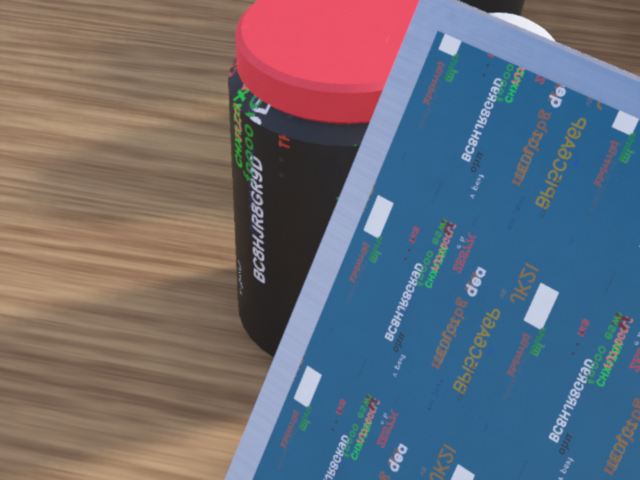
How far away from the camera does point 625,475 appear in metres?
0.298

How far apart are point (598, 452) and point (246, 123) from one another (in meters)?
0.169

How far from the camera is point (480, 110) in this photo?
321 mm

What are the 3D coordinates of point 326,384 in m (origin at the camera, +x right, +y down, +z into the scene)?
(0.002, 0.040, 0.346)

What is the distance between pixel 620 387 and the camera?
0.982 feet

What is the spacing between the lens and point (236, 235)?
0.460 meters

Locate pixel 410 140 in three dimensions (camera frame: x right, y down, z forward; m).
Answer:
(0.024, -0.027, 0.332)

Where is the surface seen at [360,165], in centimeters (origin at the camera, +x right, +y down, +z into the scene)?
(1.1, -2.0, 34.1)

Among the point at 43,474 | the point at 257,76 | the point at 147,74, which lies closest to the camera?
the point at 257,76

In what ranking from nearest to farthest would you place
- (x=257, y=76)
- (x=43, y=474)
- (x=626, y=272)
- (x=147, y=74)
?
(x=626, y=272) → (x=257, y=76) → (x=43, y=474) → (x=147, y=74)

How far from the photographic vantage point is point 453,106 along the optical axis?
32.5 cm

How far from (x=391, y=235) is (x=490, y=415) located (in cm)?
5.5

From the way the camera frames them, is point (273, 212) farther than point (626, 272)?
Yes

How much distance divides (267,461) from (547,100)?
131 millimetres

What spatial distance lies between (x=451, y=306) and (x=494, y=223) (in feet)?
0.081

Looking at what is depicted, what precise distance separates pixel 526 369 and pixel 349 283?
0.186ft

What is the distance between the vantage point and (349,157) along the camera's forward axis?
0.400 m

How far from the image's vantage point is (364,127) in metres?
0.398

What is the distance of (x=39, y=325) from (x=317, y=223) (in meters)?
0.138

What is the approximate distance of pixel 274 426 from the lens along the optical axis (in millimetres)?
356

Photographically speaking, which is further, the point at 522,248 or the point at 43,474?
the point at 43,474

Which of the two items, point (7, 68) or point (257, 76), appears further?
point (7, 68)

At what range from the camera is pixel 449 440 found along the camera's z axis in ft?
1.065
